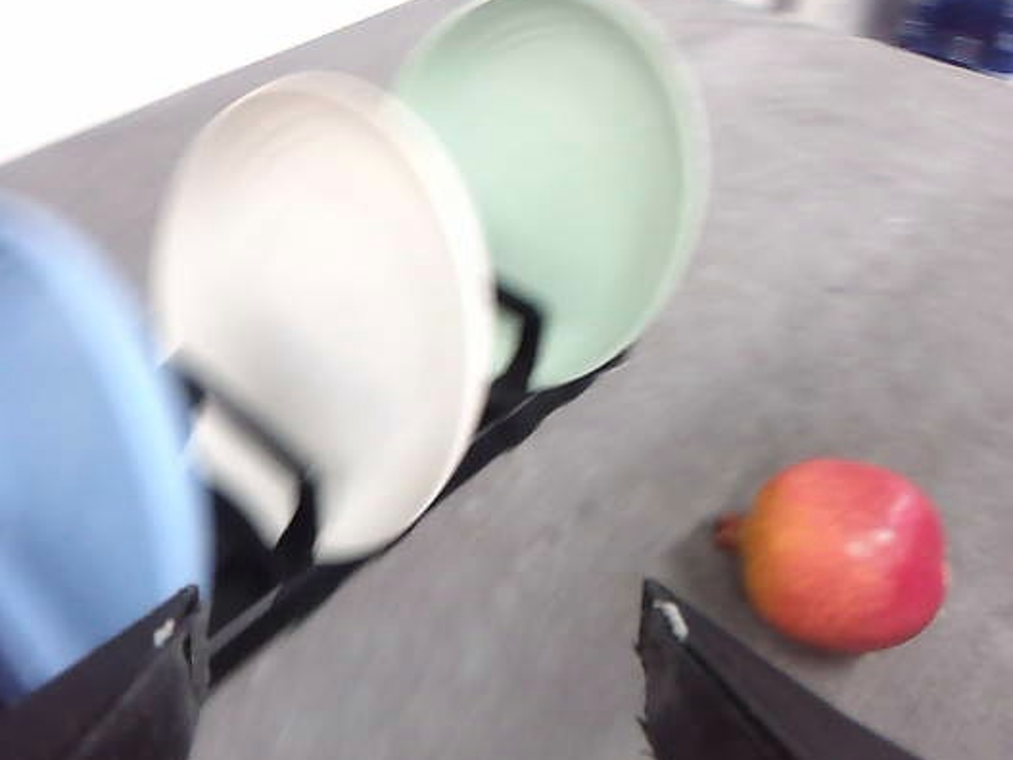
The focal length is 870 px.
Judging by the image, how wide do you think the pomegranate is?
[A] 0.046 metres
[B] 0.082 metres
B
What depth would a depth sensor at the camera report for the pomegranate?
[A] 0.246 metres
[B] 0.346 metres
B
i need the depth for the blue plate at <60, 507>
[A] 0.361 metres
[B] 0.188 metres
A
What's the depth of the green plate at <559, 100> in this frame?
[A] 0.245 metres
[B] 0.463 metres
B
